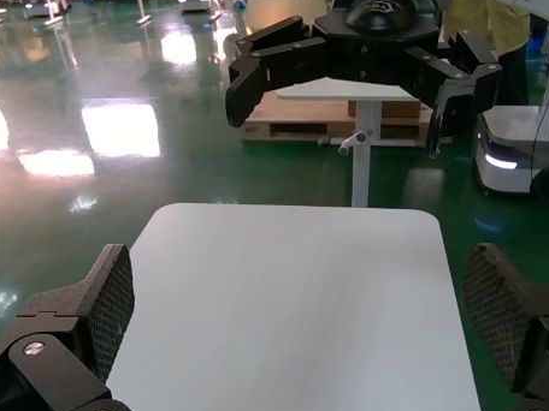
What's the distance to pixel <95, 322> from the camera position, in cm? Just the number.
12.3
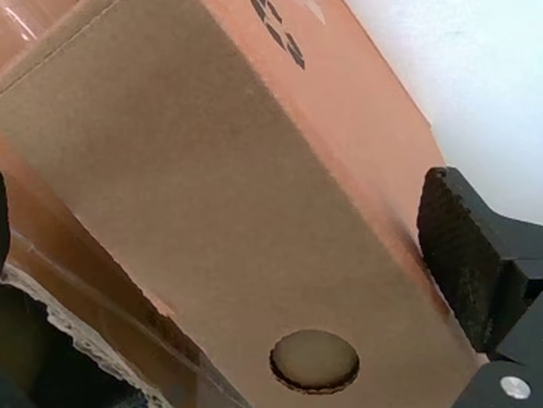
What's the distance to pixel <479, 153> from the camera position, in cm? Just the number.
40.6
